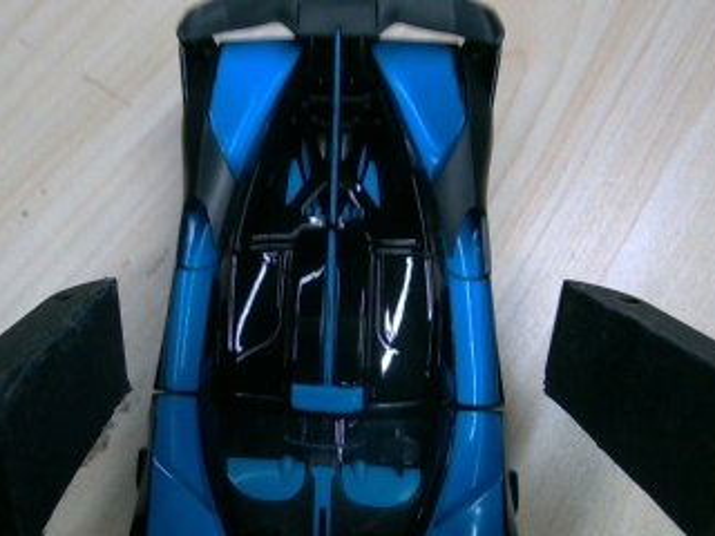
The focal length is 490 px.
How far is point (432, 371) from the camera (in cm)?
7.9
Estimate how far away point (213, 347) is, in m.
0.082
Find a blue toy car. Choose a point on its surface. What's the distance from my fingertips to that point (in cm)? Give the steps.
Where the fingertips would meet: at (334, 300), depth ≈ 11.4 cm
Blue toy car: at (327, 407), depth ≈ 7.7 cm
Forward = object depth − fingertip depth = 7.7 − 11.4 = -3.7 cm
Right of the fingertips ≈ -0.4 cm
Down from the fingertips ≈ 1.5 cm
Total distance = √(forward² + right² + down²) = √((-3.7)² + (-0.4)² + 1.5²) = 4.0 cm
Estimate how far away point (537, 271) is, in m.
0.121
